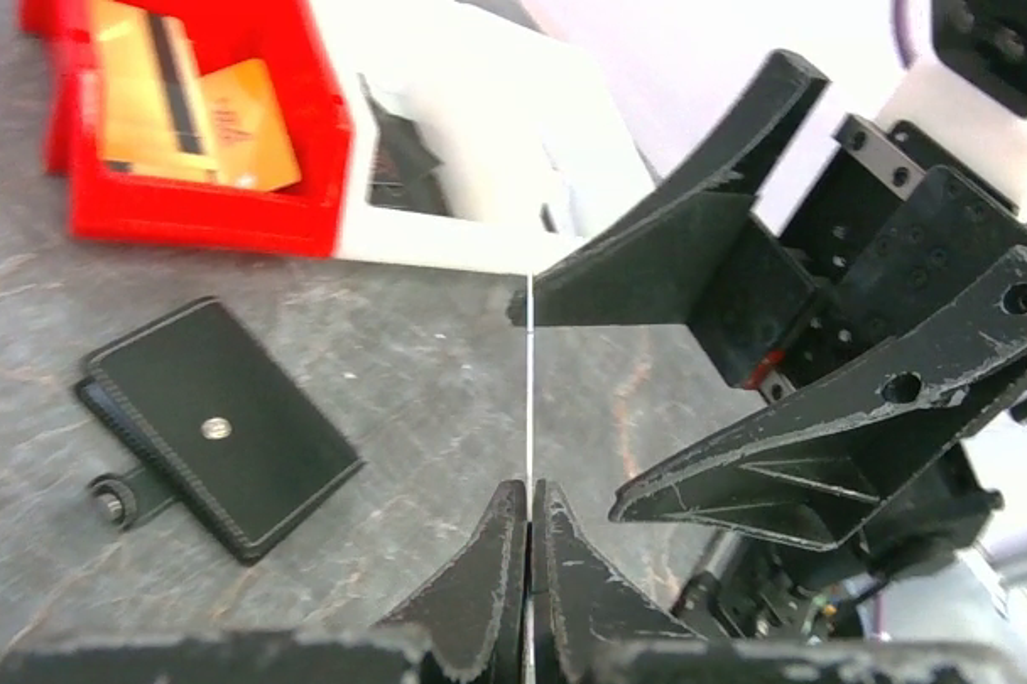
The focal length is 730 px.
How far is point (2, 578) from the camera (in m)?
0.252
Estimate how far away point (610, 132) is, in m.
0.538
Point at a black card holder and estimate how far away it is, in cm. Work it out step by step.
Position in the image: (242, 451)
Opposite edges: (108, 345), (283, 538)
Span in pixels = sqrt((283 - 108)^2 + (538 - 345)^2) = 261 px
Physical span: about 10.6 cm
Depth = focal length * physical span / span in pixels = 730 * 10.6 / 261 = 29.6 cm
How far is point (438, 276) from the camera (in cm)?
46.1
